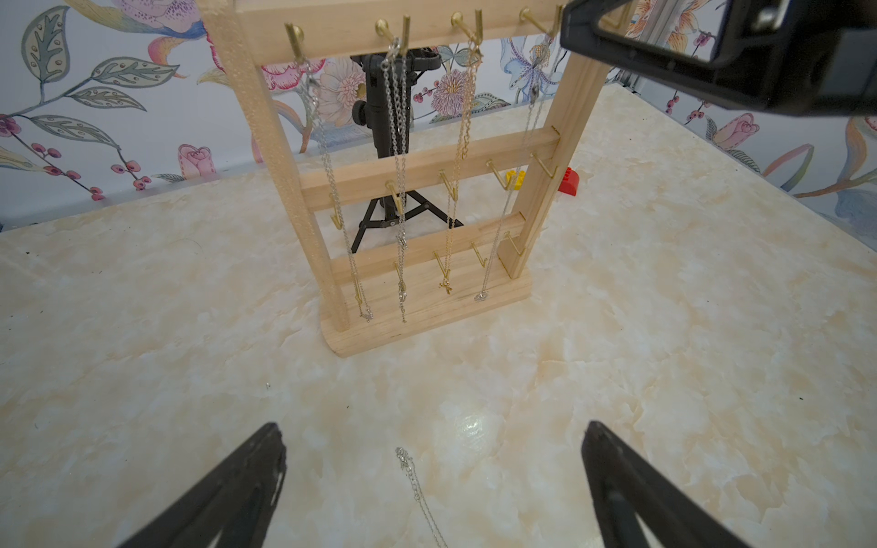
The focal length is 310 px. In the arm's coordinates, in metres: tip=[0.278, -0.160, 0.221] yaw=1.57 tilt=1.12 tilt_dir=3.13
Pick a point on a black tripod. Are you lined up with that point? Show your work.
Black tripod: at (363, 111)
Spot straight below the gripper: (425, 490)
Error right in the image ≈ -0.067 m
Error up in the image ≈ 0.276 m
Image right, in the arm's axes = (cos(yaw), sin(yaw)) = (cos(1.57), sin(1.57)) = (0.001, 1.000)
Image up, in the arm's axes = (-sin(yaw), cos(yaw)) = (-1.000, 0.001)
Move = error right * image right + error up * image up = -0.067 * (0.001, 1.000) + 0.276 * (-1.000, 0.001) = (-0.276, -0.067) m
Target = tip + move = (0.278, -0.160) + (-0.276, -0.067) = (0.002, -0.227) m
Distance to move = sqrt((-0.276)^2 + (-0.067)^2) = 0.284 m
Lined up (within 0.02 m)? 0.284 >= 0.02, so no
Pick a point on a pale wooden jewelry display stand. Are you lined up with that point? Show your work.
Pale wooden jewelry display stand: at (245, 23)
Spot straight below the gripper: (425, 490)
Error right in the image ≈ -0.084 m
Error up in the image ≈ 0.139 m
Image right, in the arm's axes = (cos(yaw), sin(yaw)) = (cos(1.57), sin(1.57)) = (0.001, 1.000)
Image up, in the arm's axes = (-sin(yaw), cos(yaw)) = (-1.000, 0.001)
Move = error right * image right + error up * image up = -0.084 * (0.001, 1.000) + 0.139 * (-1.000, 0.001) = (-0.139, -0.084) m
Target = tip + move = (0.278, -0.160) + (-0.139, -0.084) = (0.139, -0.244) m
Distance to move = sqrt((-0.139)^2 + (-0.084)^2) = 0.162 m
Lined up (within 0.02 m)? 0.162 >= 0.02, so no
